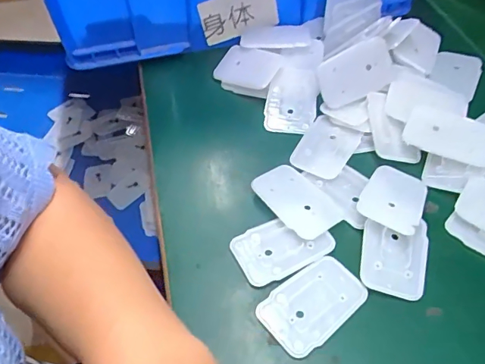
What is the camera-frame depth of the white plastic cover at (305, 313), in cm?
29.8
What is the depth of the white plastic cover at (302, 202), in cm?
34.7
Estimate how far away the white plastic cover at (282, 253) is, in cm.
32.5
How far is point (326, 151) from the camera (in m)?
0.381
